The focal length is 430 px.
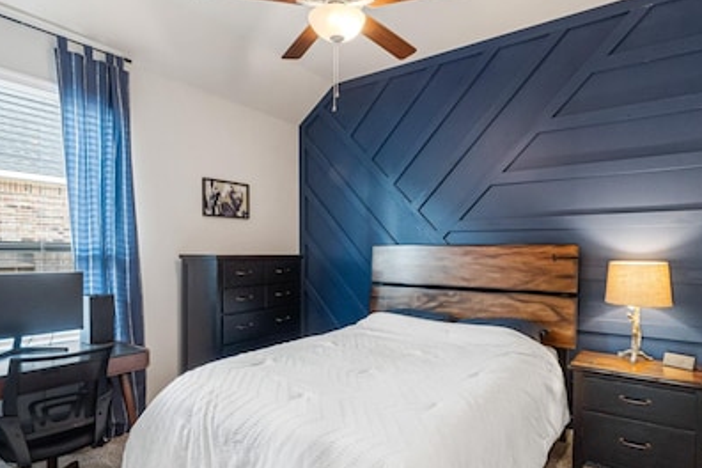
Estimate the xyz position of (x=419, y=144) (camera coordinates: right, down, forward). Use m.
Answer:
(0.64, -0.80, 3.89)

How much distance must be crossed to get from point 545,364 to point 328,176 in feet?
9.47

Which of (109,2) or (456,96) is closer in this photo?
(109,2)

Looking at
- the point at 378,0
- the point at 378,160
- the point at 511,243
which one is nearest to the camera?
the point at 378,0

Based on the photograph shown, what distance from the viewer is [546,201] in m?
3.21

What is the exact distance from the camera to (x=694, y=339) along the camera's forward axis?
102 inches

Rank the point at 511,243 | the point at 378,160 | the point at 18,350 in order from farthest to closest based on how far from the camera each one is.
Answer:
the point at 378,160 > the point at 511,243 > the point at 18,350

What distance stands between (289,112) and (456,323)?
2.87 metres

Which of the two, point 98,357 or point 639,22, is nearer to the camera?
point 98,357

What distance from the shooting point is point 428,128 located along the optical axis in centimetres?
384

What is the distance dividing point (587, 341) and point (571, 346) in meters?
0.19

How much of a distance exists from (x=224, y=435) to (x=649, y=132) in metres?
3.13

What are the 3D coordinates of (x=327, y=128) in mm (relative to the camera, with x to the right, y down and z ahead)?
(-231, -1105, 4636)

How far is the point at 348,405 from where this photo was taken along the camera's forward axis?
1708mm

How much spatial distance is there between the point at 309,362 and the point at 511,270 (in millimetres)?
1757

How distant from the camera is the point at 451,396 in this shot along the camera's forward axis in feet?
5.87

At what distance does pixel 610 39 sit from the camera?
298cm

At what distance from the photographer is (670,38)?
2774 mm

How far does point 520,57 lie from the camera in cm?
337

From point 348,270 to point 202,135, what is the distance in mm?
1864

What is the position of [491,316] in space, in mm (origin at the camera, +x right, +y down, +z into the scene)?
(1111, 650, 3254)

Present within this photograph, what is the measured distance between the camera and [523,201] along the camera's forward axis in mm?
3324
